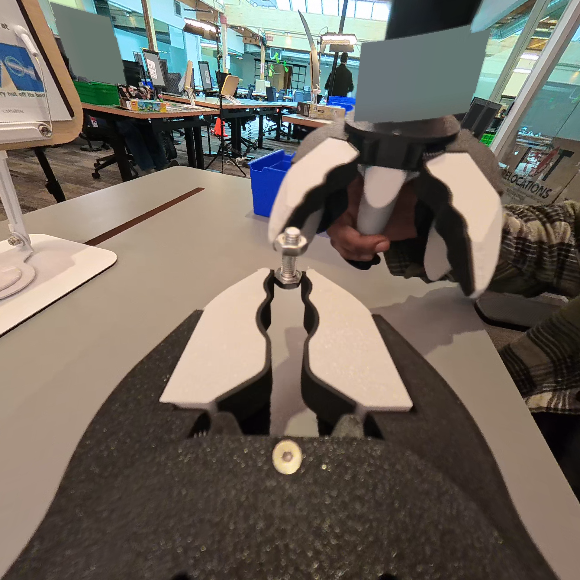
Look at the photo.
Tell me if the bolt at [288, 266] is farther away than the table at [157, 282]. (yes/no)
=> no
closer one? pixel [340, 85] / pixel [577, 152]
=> pixel [577, 152]
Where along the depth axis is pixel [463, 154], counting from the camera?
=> around 0.14 m
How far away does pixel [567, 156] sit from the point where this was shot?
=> around 2.42 m
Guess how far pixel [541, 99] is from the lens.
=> around 2.88 m
